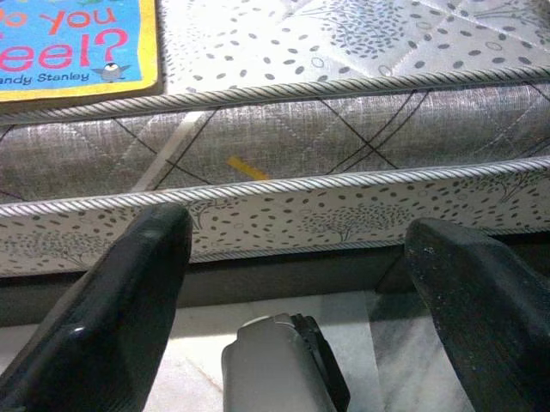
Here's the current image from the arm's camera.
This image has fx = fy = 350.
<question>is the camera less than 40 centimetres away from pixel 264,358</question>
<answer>Yes.</answer>
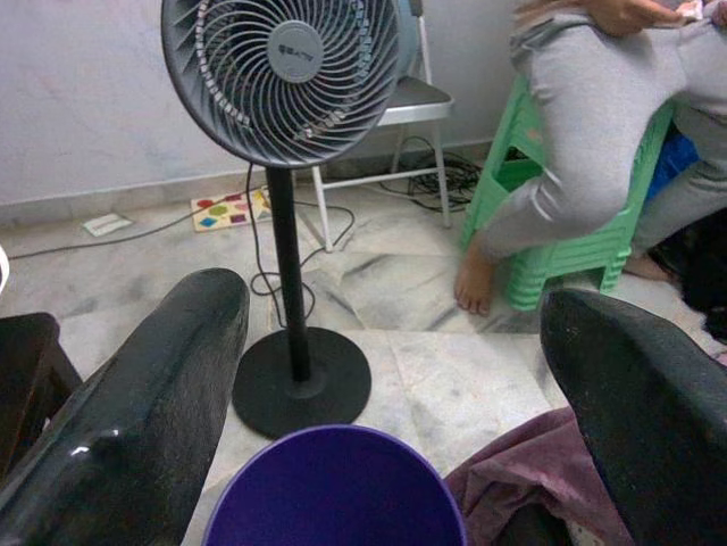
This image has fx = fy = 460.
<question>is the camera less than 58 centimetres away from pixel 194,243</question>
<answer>No.</answer>
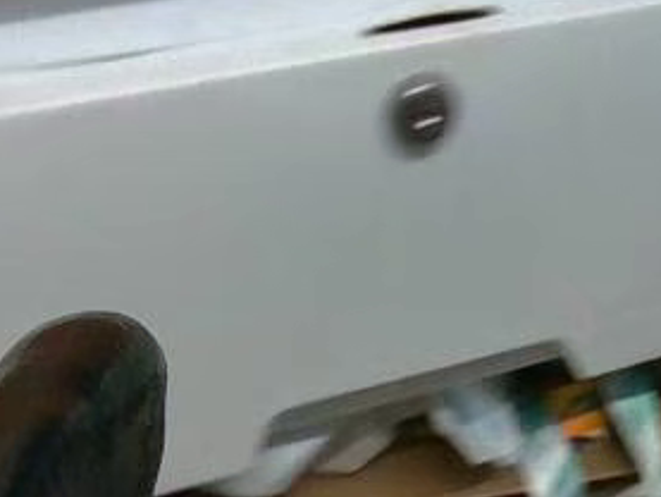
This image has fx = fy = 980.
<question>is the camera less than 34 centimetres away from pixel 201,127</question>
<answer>Yes.</answer>
